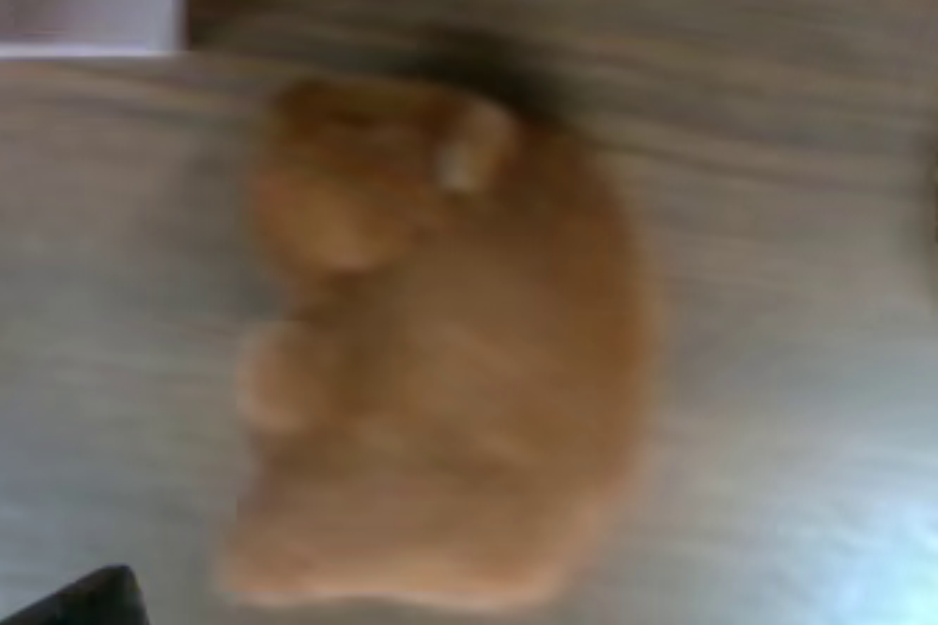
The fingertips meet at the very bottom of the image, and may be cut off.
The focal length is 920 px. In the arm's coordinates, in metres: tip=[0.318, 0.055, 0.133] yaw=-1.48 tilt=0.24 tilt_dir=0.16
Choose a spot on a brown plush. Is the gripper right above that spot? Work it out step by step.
Brown plush: at (443, 381)
Going straight down, the gripper lands at: (598, 369)
Gap right in the image: about -0.029 m
Gap up in the image: about 0.002 m
Image right, in the arm's axes = (cos(yaw), sin(yaw)) = (cos(-1.48), sin(-1.48)) = (0.091, -0.996)
Image up, in the arm's axes = (-sin(yaw), cos(yaw)) = (0.996, 0.091)
Move = gap right * image right + gap up * image up = -0.029 * (0.091, -0.996) + 0.002 * (0.996, 0.091) = (-0.001, 0.029) m
Target = tip + move = (0.318, 0.055) + (-0.001, 0.029) = (0.317, 0.084) m
Distance to move = sqrt((-0.001)^2 + 0.029^2) = 0.029 m
Lined up (within 0.02 m)? 0.029 >= 0.02, so no
